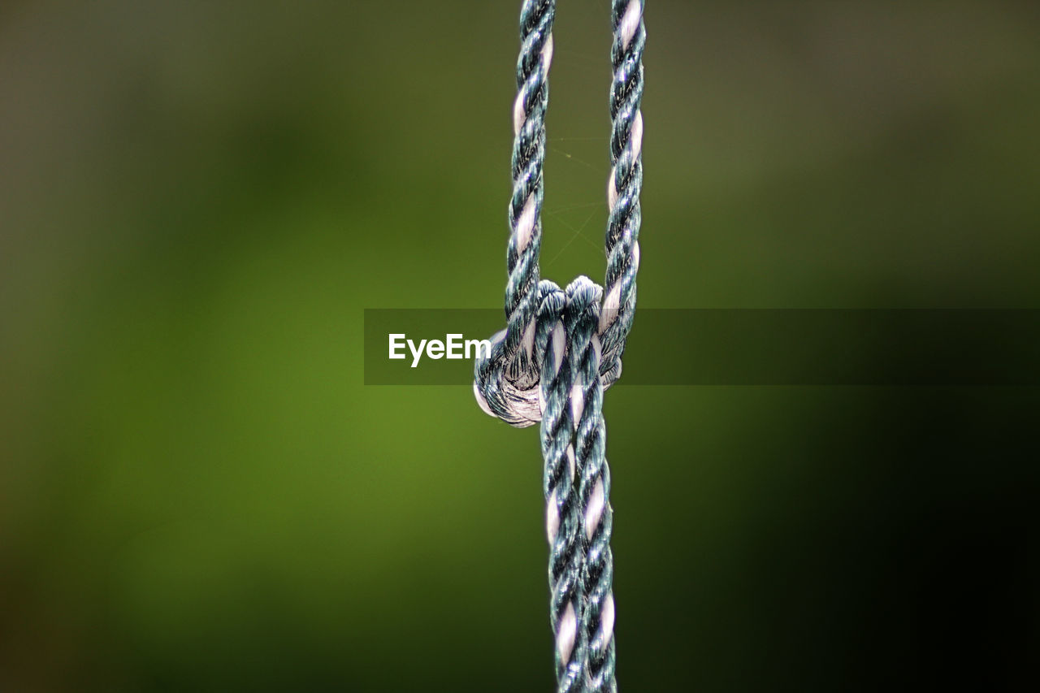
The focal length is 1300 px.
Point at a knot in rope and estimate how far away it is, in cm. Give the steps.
Position in the image: (530, 357)
Edges: (487, 413), (594, 282)
Size in pixels = √((594 − 487)² + (413 − 282)²) = 169 px
Real size ≈ 3.1 cm
Distance = focal length × real size ÷ size in pixels = 1300 × 3.1 ÷ 169 = 23.8 cm
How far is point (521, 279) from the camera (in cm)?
22.8
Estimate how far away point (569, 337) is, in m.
0.24
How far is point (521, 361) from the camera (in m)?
0.24
